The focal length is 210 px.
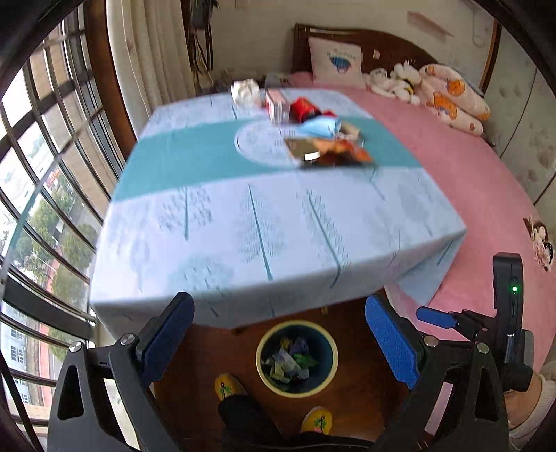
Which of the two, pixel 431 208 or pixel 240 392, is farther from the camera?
pixel 240 392

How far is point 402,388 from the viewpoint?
645mm

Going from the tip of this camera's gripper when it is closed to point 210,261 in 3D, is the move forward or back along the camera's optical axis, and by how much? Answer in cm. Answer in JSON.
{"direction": "forward", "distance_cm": 12.2}

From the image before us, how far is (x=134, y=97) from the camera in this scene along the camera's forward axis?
53.1cm

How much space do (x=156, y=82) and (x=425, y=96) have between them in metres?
1.859

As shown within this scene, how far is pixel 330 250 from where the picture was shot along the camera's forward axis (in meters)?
0.267

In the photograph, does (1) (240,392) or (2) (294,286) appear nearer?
(2) (294,286)

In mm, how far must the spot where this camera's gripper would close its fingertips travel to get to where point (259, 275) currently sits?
117

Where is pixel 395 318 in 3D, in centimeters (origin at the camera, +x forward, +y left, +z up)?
(8.3, -5.4, -3.8)

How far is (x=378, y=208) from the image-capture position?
312 mm

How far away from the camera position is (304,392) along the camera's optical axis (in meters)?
0.498

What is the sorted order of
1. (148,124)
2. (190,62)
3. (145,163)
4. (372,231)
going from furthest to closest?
1. (190,62)
2. (148,124)
3. (145,163)
4. (372,231)

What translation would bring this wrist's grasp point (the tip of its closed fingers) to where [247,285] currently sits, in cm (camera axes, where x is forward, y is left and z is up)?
(10.8, 3.4, -2.3)

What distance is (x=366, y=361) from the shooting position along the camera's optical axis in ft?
2.412

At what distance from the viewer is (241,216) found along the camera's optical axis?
29.4 cm

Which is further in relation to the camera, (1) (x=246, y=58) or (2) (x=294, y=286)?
(1) (x=246, y=58)

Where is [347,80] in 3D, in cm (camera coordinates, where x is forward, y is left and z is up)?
(104.1, -44.5, 97.7)

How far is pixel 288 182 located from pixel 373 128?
0.343 m

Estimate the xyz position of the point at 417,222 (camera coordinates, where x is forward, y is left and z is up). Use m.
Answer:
(0.300, -0.231, 0.021)

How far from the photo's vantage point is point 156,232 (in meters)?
0.274

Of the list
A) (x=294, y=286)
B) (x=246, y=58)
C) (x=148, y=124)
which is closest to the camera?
(x=294, y=286)

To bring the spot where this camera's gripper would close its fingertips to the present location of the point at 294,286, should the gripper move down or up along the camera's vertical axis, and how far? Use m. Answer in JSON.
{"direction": "down", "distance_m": 0.027}

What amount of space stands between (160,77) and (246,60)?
0.861 m

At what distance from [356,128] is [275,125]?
183mm

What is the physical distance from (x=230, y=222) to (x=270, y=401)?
756mm

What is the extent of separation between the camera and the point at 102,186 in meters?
0.604

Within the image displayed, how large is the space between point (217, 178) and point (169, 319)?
0.289 m
